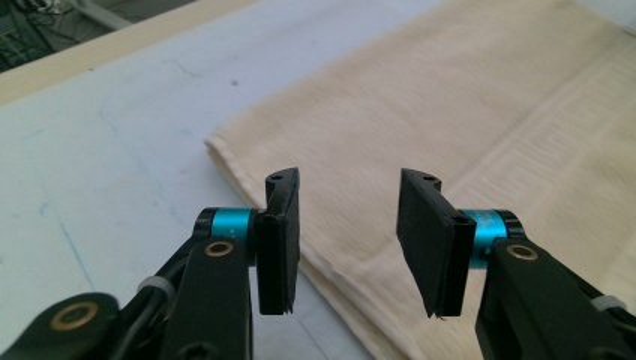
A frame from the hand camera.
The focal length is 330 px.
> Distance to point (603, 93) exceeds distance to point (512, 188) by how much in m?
0.05
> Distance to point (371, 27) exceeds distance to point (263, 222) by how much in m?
0.23
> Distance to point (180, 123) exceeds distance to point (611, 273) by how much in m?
0.06
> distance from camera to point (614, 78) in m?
0.26
